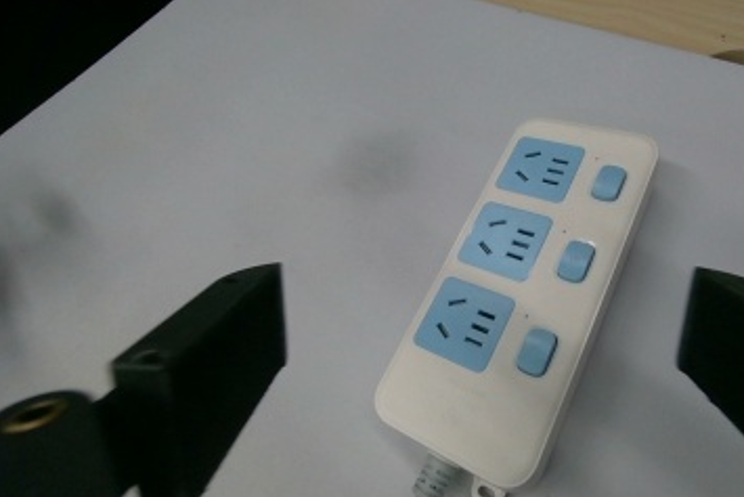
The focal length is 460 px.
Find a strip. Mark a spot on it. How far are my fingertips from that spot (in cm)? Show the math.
Where the fingertips would meet: at (471, 276), depth ≈ 11.2 cm
Strip: at (522, 303), depth ≈ 18.7 cm
Forward = object depth − fingertip depth = 18.7 − 11.2 = 7.5 cm
Right of the fingertips ≈ 2.7 cm
Down from the fingertips ≈ 1.5 cm
Distance = √(forward² + right² + down²) = √(7.5² + 2.7² + 1.5²) = 8.1 cm
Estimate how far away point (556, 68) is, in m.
0.286
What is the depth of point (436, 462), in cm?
17.5
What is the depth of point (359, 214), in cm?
27.4
